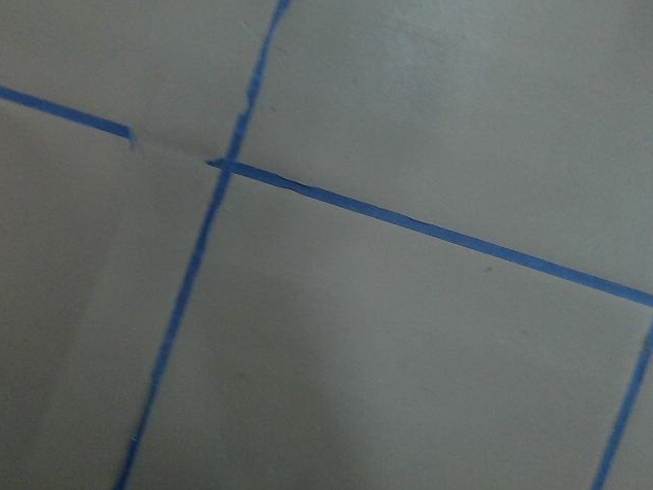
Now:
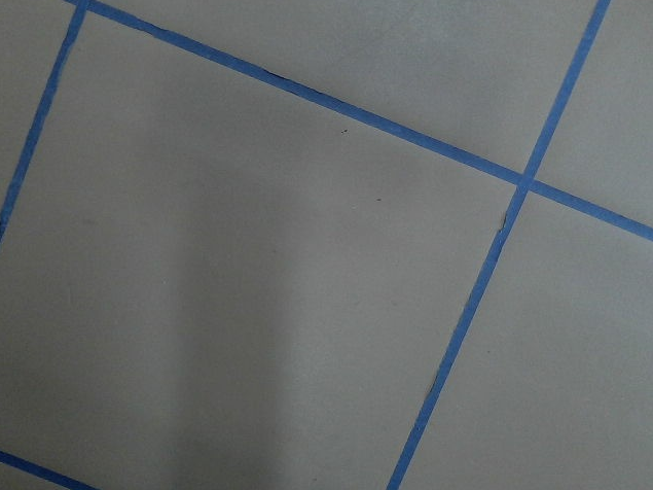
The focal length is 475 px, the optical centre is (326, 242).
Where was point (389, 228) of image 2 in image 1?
[536, 358]
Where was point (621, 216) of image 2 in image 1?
out of view
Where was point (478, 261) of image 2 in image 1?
[624, 384]
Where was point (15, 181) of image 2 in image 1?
[168, 341]
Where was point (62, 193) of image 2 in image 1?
[215, 349]
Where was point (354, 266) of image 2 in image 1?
[505, 398]
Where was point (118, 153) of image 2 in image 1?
[269, 307]
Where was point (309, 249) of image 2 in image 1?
[460, 385]
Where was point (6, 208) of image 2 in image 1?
[160, 368]
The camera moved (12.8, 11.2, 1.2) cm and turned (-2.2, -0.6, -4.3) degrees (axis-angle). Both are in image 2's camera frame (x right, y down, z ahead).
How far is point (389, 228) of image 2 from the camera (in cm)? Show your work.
Match in image 1: (536, 358)
Lens distortion: small
With the camera's turn undone = (536, 358) rotated by (2.2, 0.6, 4.3) degrees = (531, 355)
Parallax in x = 531 - 389 = 142 px
Pixels from centre = 531 - 326 = 205 px
Depth = (focal length * move right - pixels from centre * move ahead) / parallax = (475 * 12.8 - 205 * 1.2) / 142 = (6080 - 246) / 142 = 5834 / 142 = 41.1 cm
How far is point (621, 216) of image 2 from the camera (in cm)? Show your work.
Match in image 1: out of view, so can't triangulate
Depth: about 40.7 cm
